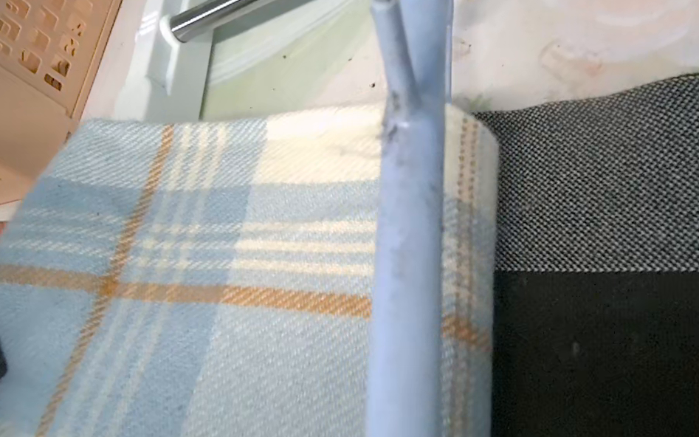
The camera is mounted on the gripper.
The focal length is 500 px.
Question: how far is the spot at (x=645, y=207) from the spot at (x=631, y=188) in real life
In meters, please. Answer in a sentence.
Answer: The actual distance between the spot at (x=631, y=188) and the spot at (x=645, y=207) is close to 0.009 meters.

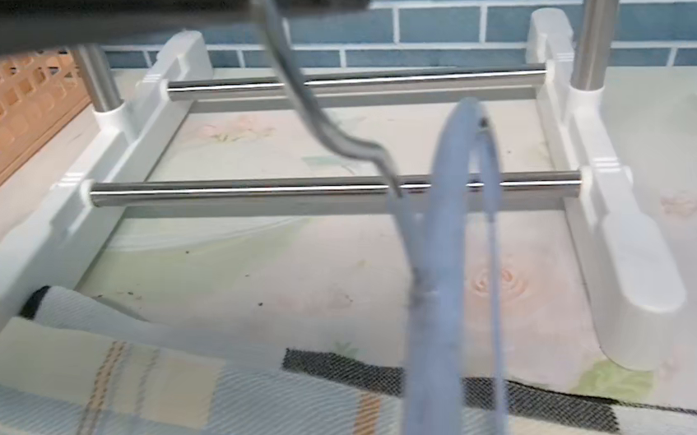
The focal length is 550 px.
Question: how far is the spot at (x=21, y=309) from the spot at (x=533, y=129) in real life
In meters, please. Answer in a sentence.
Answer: The actual distance between the spot at (x=533, y=129) and the spot at (x=21, y=309) is close to 0.409 meters.

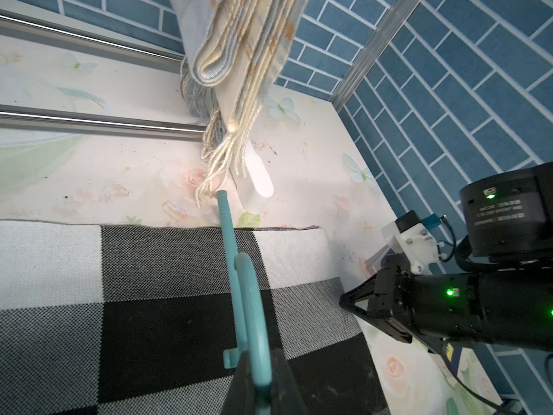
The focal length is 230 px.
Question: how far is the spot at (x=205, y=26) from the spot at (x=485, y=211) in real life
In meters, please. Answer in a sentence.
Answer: The actual distance between the spot at (x=485, y=211) and the spot at (x=205, y=26) is close to 0.261 meters.

